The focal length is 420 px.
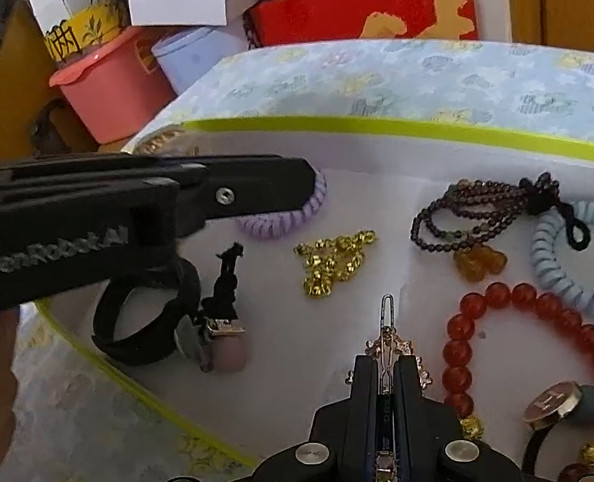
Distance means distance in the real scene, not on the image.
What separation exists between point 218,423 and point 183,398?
2.3 cm

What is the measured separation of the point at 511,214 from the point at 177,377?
157mm

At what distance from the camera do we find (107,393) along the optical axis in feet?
0.603

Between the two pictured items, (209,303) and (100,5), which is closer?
(209,303)

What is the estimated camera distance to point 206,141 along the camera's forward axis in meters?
0.234

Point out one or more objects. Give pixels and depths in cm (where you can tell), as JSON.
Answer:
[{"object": "black band", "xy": [135, 321]}, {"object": "thin gold hair clip", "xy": [388, 314], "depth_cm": 15.3}, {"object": "red bead bracelet", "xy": [542, 325]}, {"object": "pink tub", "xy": [108, 91], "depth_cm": 75.6}, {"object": "round charm", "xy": [562, 400], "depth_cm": 9.7}, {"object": "blue coil tie", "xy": [593, 256]}]

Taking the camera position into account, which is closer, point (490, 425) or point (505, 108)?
point (490, 425)

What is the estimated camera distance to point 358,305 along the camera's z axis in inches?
6.44

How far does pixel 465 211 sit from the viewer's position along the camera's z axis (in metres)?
0.167

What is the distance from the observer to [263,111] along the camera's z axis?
12.25 inches

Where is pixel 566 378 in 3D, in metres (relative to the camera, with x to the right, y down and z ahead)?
(0.086, 0.045, 0.112)

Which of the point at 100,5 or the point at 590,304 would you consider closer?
the point at 590,304

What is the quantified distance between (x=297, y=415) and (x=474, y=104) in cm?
20.1

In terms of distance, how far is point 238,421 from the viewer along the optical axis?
150 mm

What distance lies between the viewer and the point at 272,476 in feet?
0.215

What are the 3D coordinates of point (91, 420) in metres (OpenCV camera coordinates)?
(-0.104, 0.084, 0.176)

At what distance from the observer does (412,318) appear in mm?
151

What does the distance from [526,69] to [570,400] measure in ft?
0.769
